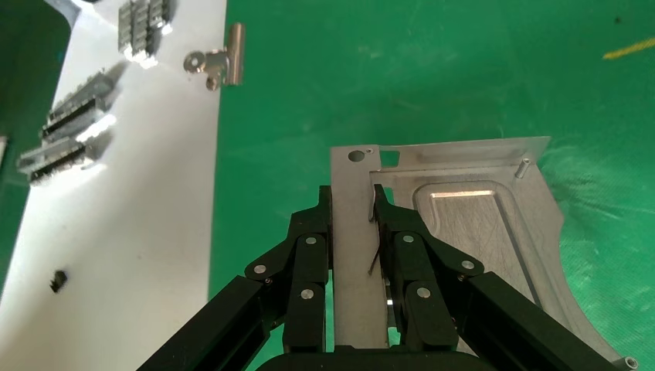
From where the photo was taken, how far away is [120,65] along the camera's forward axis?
598 mm

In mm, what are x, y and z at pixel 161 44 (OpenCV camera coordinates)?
(-287, -249, 571)

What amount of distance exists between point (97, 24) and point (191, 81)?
33.4cm

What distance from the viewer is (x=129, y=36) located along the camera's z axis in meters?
0.585

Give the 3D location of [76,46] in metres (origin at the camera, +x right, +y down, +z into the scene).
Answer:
(-0.508, -0.288, 0.670)

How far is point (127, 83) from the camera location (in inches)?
22.62

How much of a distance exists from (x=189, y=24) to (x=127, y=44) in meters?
0.122

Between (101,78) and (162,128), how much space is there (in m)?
0.191

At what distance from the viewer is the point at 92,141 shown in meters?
0.562

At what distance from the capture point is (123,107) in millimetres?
559

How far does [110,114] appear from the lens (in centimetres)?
56.6

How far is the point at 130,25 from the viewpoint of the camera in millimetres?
592

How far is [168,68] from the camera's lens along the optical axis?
0.548 metres

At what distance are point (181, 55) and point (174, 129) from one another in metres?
0.136

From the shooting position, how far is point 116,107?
1.856 ft

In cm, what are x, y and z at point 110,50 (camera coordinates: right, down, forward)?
(-40.8, -26.0, 62.3)
